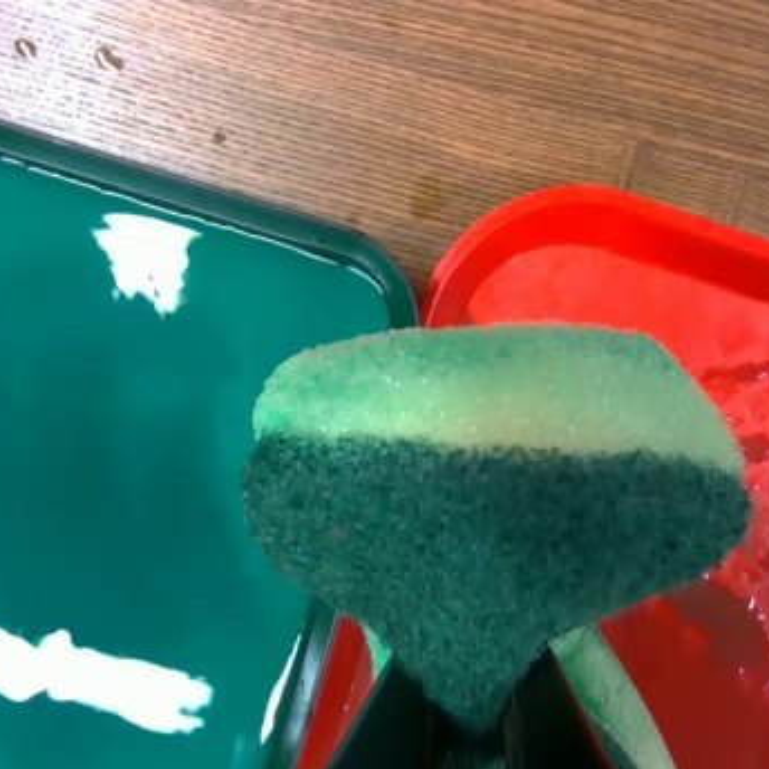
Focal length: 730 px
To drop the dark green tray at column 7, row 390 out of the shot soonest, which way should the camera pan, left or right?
Right.
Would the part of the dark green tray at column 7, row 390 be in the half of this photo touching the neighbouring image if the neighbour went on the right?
No.
